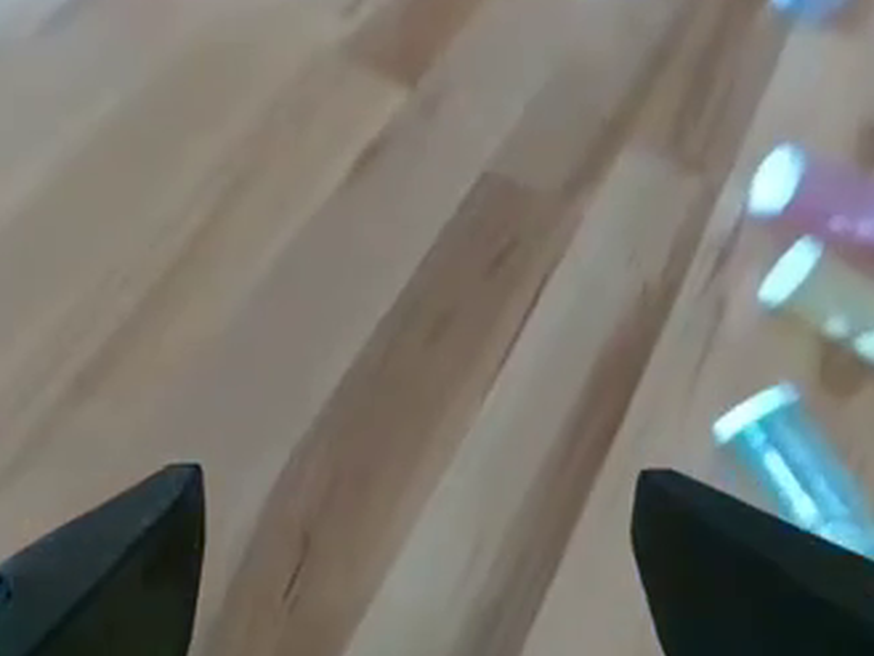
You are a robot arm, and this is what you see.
To bring the tool in line with the pink bottle located at (816, 195), nudge it right.
In the pointing direction, the distance still to close between the jaws and the white cap located at (792, 269) is 208 millimetres.
I need to move sideways to line up with the white cap located at (792, 269), and the move is 147 millimetres right.
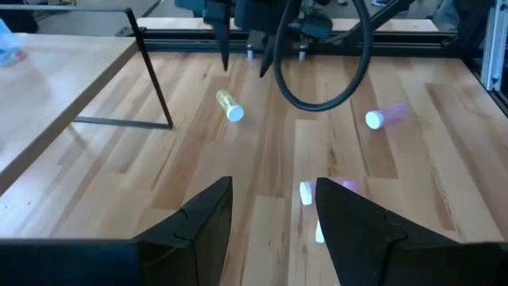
To bring the tool in line with the cap located at (305, 191), nudge it right.
In the pointing direction, the distance still to close between the jaws and the pink bottle located at (379, 117) is 259 millimetres.
I need to move sideways to line up with the pink bottle located at (379, 117), and the move is 165 millimetres right.
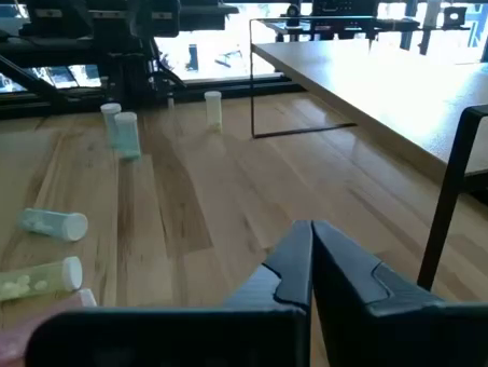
To bring the tool in line with the pink bottle, nudge it left.
In the pointing direction, the distance still to close between the jaws and the pink bottle is 96 millimetres.
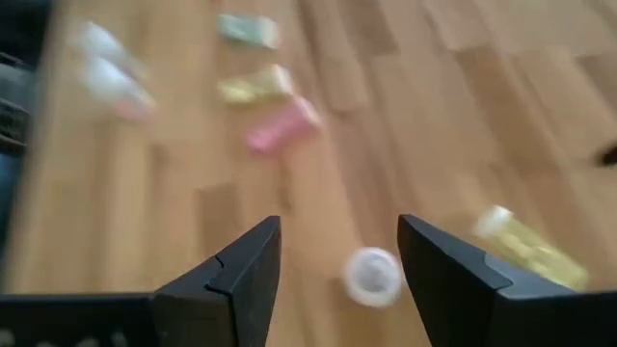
To bring the tool in line with the yellow bottle located at (523, 249), nudge it right.
In the pointing direction, the distance still to close between the jaws and the yellow bottle located at (523, 249) is 94 millimetres.
